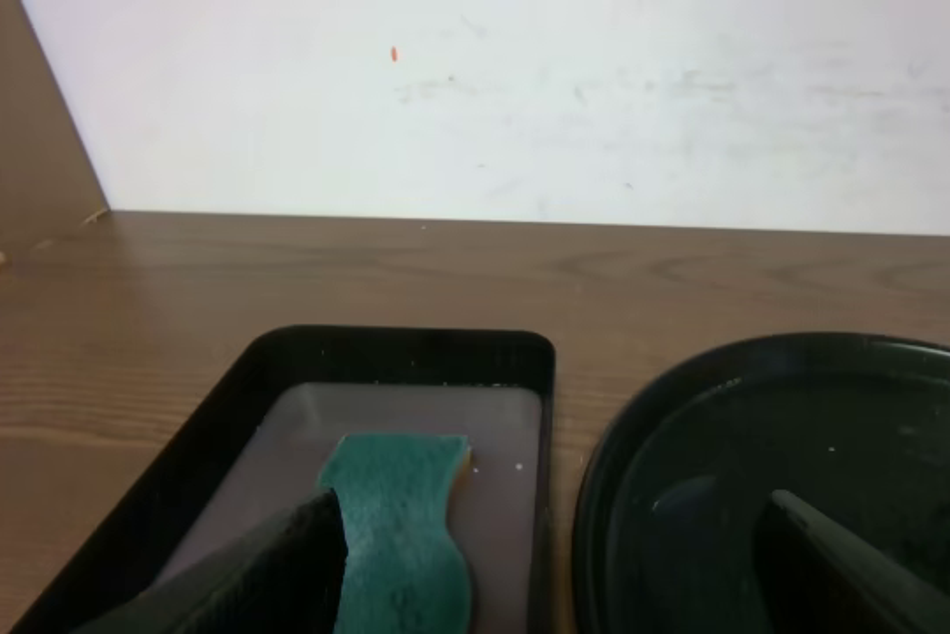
Measured at the fingertips, my distance to the black tray at pixel <298, 354> is 315 millimetres.
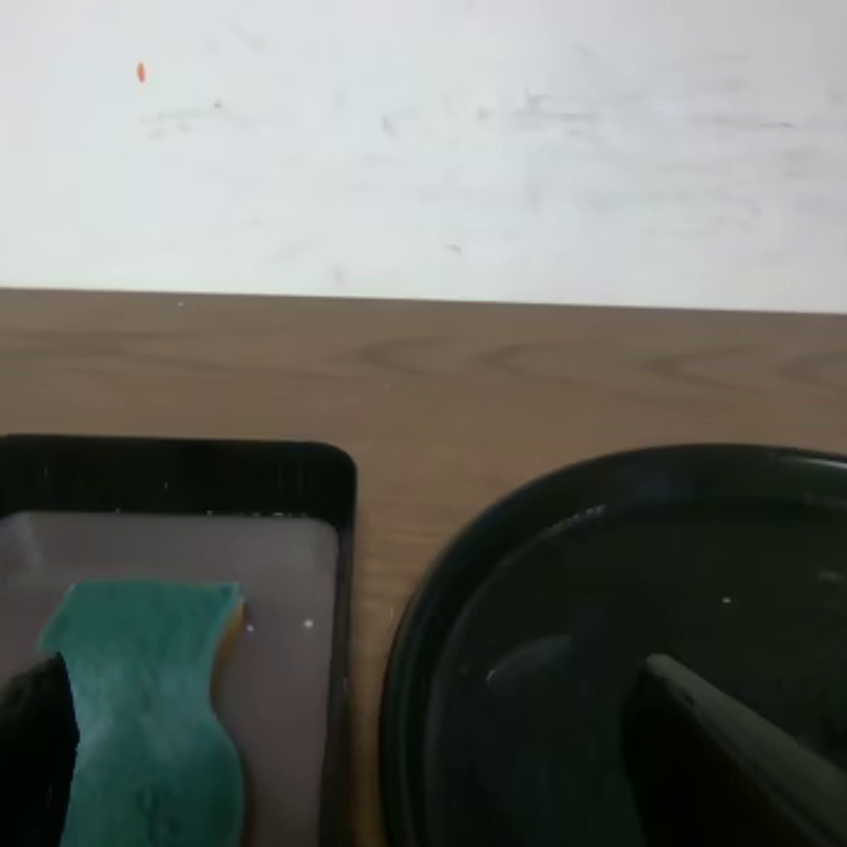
Measured at the fingertips, my distance to the sponge is 200 millimetres.
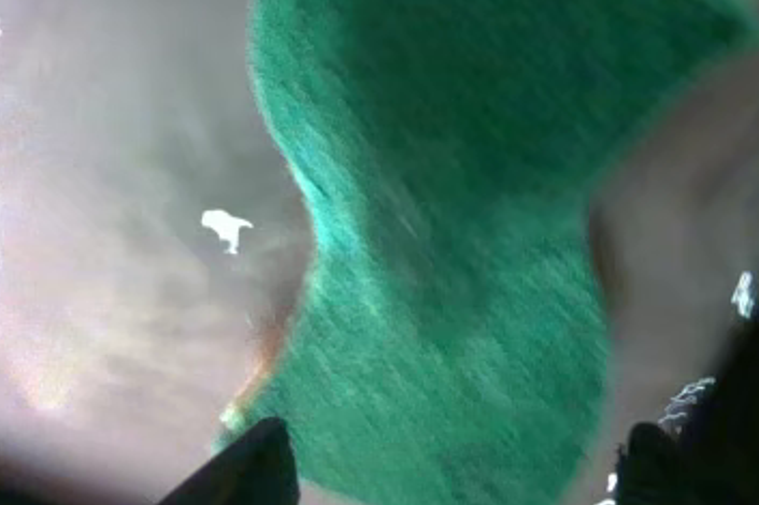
Measured at the fingertips, my distance to the sponge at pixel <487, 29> is 59 millimetres.
